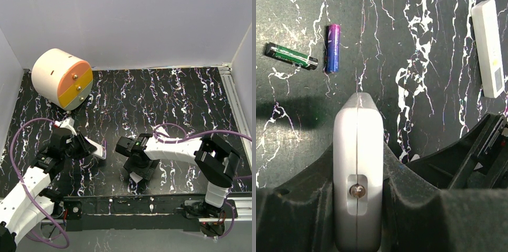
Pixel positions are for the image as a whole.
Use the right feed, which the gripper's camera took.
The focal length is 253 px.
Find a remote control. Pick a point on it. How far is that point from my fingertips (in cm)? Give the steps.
Where the fingertips would meet: pixel (359, 144), depth: about 14.9 cm
Remote control: pixel (488, 48), depth: about 37.2 cm
Ahead = object depth - fingertip depth = 37.2 - 14.9 = 22.3 cm
Right of the fingertips: about 18.8 cm
Down from the fingertips: about -11.6 cm
Straight-line distance = sqrt(ahead^2 + right^2 + down^2) = sqrt(22.3^2 + 18.8^2 + (-11.6)^2) = 31.4 cm
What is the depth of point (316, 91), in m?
0.232
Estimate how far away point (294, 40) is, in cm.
21.2
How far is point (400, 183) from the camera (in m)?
0.084
